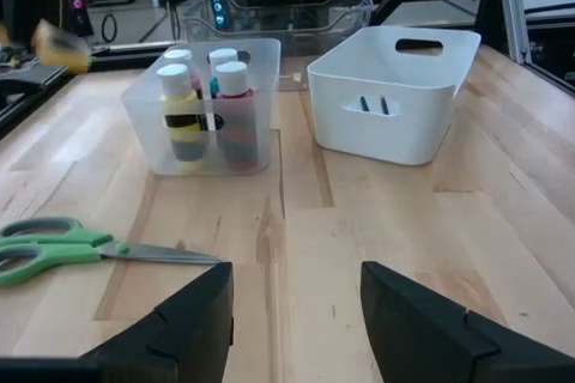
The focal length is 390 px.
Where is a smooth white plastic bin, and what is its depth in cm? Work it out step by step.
Pixel: (393, 96)
Endpoints: (309, 90), (454, 98)
Apparent size = √((454 − 309)² + (98 − 90)²) = 145 px
True size ≈ 12.9 cm
Distance = focal length × true size / apparent size = 390 × 12.9 / 145 = 34.7 cm
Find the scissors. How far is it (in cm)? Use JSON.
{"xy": [73, 248], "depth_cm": 30.5}
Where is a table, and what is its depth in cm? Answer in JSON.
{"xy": [548, 229], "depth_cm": 29.2}
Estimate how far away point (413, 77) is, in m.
0.494
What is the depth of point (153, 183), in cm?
38.6
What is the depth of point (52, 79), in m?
0.631
